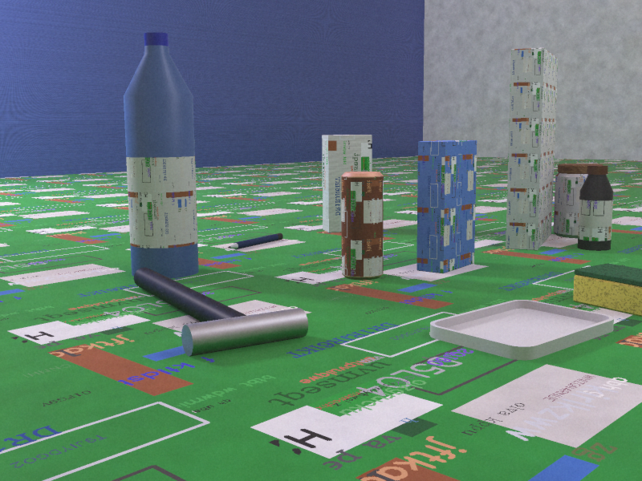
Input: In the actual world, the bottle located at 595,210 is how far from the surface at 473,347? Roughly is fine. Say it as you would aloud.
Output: Fifty-nine centimetres.
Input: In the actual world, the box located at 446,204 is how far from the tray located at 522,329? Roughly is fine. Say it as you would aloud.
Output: Thirty-one centimetres.
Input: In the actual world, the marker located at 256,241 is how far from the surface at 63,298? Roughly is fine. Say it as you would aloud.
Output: Forty-two centimetres.
